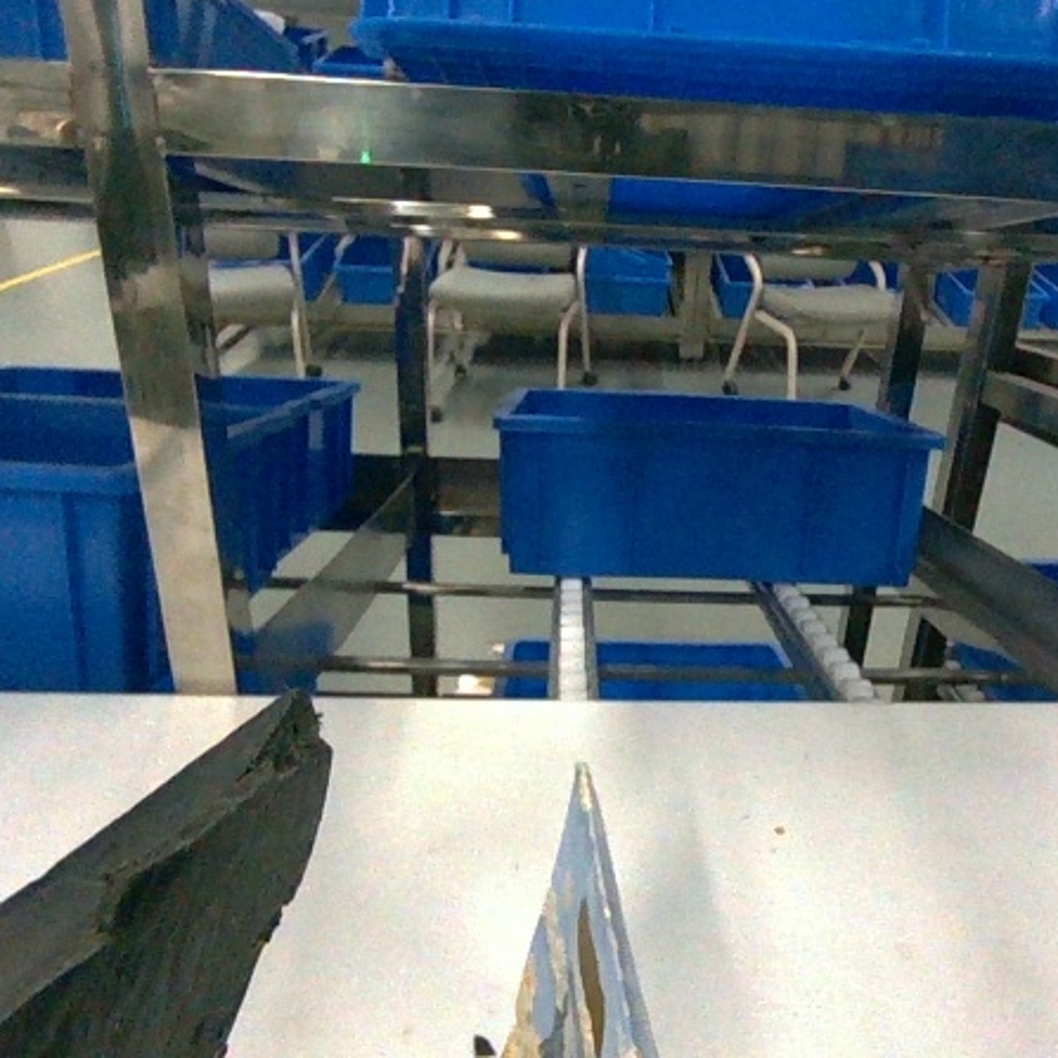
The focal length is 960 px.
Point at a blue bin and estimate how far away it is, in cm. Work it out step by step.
Pixel: (623, 484)
Endpoints: (503, 481), (922, 493)
Size in pixels = √((922 - 503)² + (493 - 481)²) = 419 px
Physical size ≈ 44.4 cm
Distance from the camera = focal length × physical size / size in pixels = 960 × 44.4 / 419 = 101.7 cm
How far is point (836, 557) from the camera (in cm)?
103.8
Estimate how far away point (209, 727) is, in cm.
54.2
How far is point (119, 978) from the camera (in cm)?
6.7
